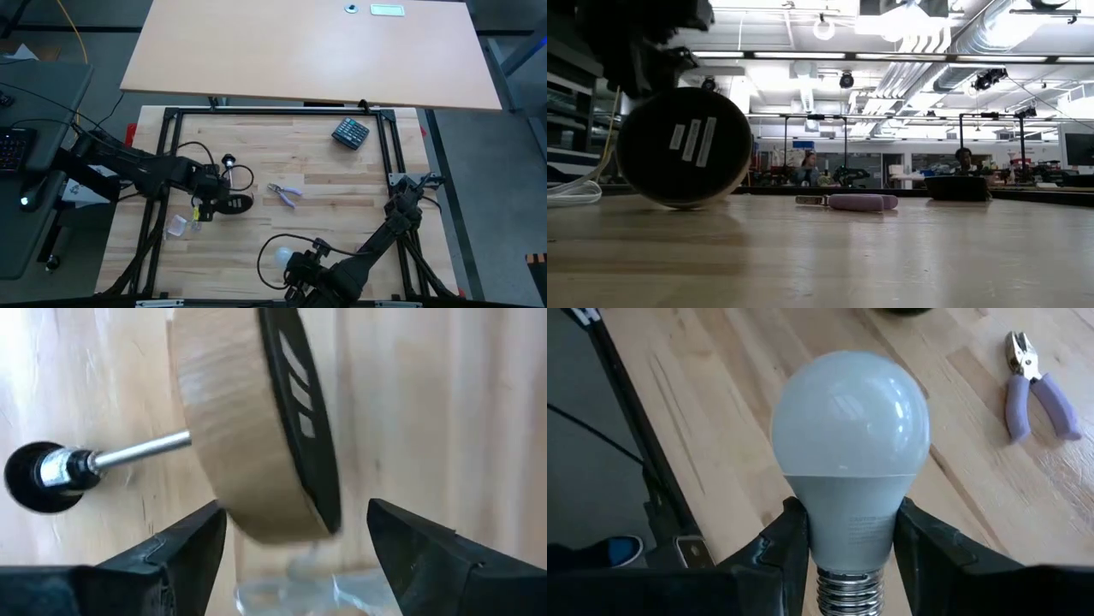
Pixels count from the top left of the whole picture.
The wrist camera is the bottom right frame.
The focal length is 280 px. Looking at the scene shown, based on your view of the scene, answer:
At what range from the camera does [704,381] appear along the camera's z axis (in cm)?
30.3

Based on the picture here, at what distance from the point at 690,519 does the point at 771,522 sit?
8.24 inches

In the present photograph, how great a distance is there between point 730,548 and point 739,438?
108mm

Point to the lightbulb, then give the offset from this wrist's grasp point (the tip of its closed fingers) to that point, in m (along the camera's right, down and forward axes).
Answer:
[849, 445], offset (-0.003, -0.024, -0.026)

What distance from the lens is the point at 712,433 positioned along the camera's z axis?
0.936 ft

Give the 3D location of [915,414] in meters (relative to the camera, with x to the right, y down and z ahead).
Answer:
(0.029, -0.016, 0.088)

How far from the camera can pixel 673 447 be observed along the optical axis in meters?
0.281

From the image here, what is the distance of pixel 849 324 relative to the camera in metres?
0.325

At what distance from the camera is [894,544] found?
0.096 m

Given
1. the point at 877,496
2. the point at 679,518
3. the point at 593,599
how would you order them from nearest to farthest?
the point at 593,599, the point at 877,496, the point at 679,518

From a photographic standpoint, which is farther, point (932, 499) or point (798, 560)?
point (932, 499)

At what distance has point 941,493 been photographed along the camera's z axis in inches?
10.59

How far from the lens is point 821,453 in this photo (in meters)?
0.086

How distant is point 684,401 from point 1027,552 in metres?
0.374

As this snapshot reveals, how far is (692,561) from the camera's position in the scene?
22.8 centimetres

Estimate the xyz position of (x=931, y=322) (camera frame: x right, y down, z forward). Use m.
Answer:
(0.128, -0.169, 0.328)

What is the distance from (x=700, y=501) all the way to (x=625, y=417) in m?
0.129

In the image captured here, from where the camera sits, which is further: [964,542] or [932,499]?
[932,499]
